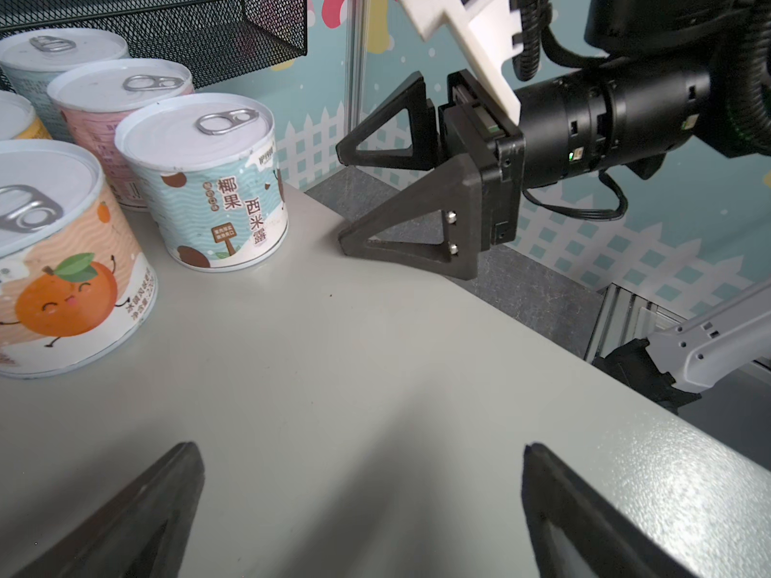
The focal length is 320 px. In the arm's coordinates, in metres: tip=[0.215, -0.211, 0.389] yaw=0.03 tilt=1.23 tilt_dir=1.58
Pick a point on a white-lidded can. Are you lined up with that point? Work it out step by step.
White-lidded can: at (97, 93)
Spot straight below the gripper: (351, 495)
Error right in the picture ≈ -0.147 m
Error up in the picture ≈ 0.170 m
Picture right, in the arm's axes = (cos(yaw), sin(yaw)) = (cos(0.03), sin(0.03)) = (1.000, 0.030)
Picture up, in the arm's axes = (-sin(yaw), cos(yaw)) = (-0.030, 1.000)
Move = error right × picture right + error up × picture up = -0.147 × (1.000, 0.030) + 0.170 × (-0.030, 1.000) = (-0.152, 0.166) m
Goal = tip + move = (0.215, -0.211) + (-0.152, 0.166) = (0.063, -0.045) m
Distance to move = √((-0.152)² + 0.166²) = 0.225 m
Lined up (within 0.02 m)? 0.225 ≥ 0.02, so no
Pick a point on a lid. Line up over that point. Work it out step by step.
Lid: at (51, 49)
Spot straight below the gripper: (351, 495)
Error right in the picture ≈ -0.206 m
Error up in the picture ≈ 0.229 m
Picture right, in the arm's axes = (cos(yaw), sin(yaw)) = (cos(0.03), sin(0.03)) = (1.000, 0.030)
Picture up, in the arm's axes = (-sin(yaw), cos(yaw)) = (-0.030, 1.000)
Move = error right × picture right + error up × picture up = -0.206 × (1.000, 0.030) + 0.229 × (-0.030, 1.000) = (-0.213, 0.223) m
Goal = tip + move = (0.215, -0.211) + (-0.213, 0.223) = (0.002, 0.012) m
Distance to move = √((-0.213)² + 0.223²) = 0.308 m
Lined up to begin with (within 0.02 m)? 0.308 ≥ 0.02, so no
